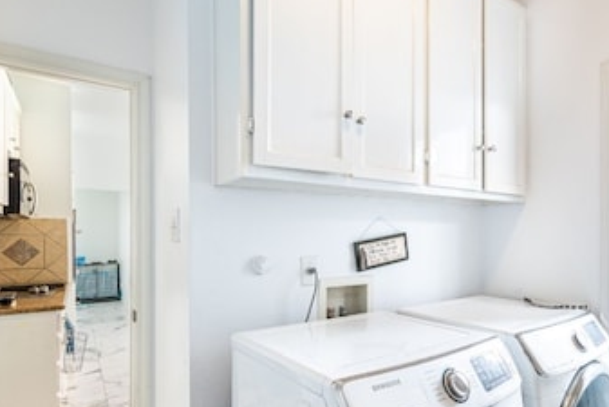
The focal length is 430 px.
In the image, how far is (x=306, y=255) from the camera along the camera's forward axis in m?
1.71

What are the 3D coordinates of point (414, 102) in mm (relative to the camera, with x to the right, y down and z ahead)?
(438, -379, 1640)

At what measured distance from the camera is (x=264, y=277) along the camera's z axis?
5.33 feet

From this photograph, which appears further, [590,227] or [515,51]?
[515,51]

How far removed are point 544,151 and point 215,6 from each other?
150cm

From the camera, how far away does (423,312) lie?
5.57ft

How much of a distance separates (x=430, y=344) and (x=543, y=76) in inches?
59.6

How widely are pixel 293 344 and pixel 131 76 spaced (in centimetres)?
159

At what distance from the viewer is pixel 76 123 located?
5480 millimetres

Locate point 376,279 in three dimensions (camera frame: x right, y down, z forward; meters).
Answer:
(0.33, 0.34, 1.85)

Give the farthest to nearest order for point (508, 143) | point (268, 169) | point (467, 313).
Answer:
point (508, 143) → point (467, 313) → point (268, 169)

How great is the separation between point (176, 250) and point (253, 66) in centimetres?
76

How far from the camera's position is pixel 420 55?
167 centimetres

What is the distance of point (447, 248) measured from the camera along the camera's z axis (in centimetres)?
209

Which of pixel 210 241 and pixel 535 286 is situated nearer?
pixel 210 241

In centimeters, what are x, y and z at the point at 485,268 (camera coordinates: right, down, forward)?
(100, 36, 219)

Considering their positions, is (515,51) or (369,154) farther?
(515,51)

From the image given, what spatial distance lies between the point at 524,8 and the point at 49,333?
10.8ft

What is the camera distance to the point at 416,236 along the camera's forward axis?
1994 millimetres

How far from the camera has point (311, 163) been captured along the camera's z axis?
1.41 metres

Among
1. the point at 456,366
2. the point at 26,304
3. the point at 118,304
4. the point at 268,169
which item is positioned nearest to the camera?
the point at 456,366

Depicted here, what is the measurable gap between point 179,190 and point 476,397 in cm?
122

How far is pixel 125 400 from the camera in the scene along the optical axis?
3.53 metres
